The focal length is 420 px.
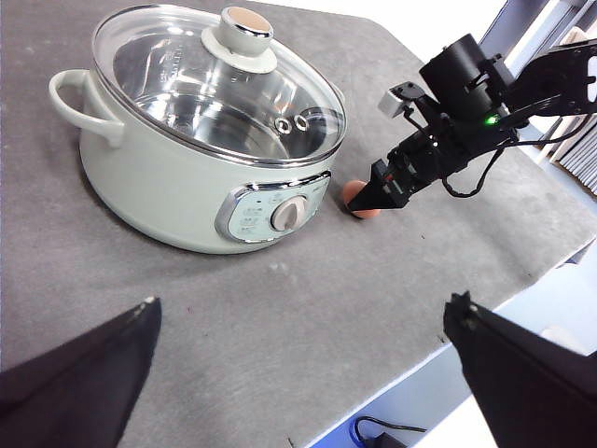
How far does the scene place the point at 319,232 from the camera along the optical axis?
51.5cm

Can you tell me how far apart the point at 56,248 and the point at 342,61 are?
725 millimetres

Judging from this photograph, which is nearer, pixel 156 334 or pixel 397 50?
pixel 156 334

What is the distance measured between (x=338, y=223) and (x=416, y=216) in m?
0.15

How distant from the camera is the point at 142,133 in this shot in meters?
0.32

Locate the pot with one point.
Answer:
[169,187]

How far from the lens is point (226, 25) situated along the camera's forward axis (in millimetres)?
356

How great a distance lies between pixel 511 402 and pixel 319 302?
347 mm

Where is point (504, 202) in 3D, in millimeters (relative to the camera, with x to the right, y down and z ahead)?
(355, -40, 759)

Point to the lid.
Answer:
(187, 93)

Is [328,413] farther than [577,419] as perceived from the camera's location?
Yes

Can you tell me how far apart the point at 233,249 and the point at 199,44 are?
0.691 ft

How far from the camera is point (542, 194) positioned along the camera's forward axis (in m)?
0.85

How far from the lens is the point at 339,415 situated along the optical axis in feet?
1.21

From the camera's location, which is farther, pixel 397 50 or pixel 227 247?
pixel 397 50

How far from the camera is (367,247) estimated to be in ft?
1.74

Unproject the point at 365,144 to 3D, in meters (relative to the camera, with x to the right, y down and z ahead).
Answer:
(0.100, -0.134, 0.705)

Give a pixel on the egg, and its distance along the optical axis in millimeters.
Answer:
(354, 190), 550 millimeters

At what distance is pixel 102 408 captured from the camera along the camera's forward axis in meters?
0.10

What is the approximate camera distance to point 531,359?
0.303 feet
